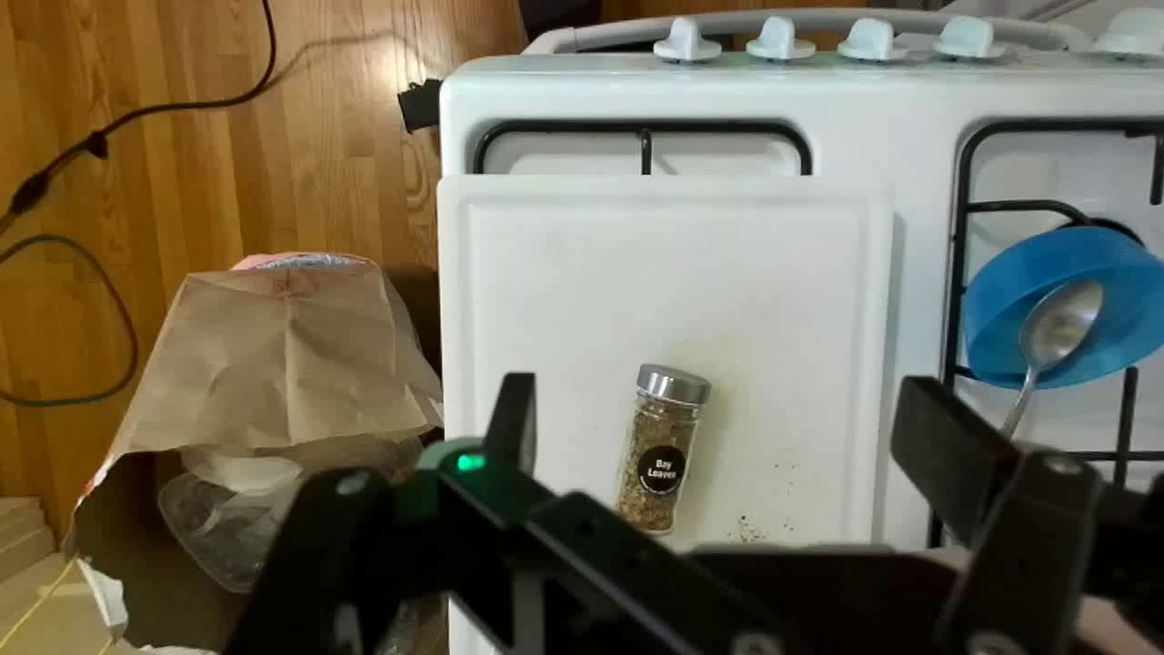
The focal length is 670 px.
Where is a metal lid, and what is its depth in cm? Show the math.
Location: (668, 383)
Endpoints: (639, 376), (708, 393)
Span in pixels = √((708 − 639)² + (393 − 376)²) = 71 px
Actual span ≈ 4.3 cm
Distance from the camera = focal length × actual span ÷ span in pixels = 670 × 4.3 ÷ 71 = 40.6 cm
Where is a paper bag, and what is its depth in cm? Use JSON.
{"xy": [288, 367], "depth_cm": 60.2}
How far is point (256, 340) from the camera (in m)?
0.627
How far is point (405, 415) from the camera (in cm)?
60.8
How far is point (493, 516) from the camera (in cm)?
9.9
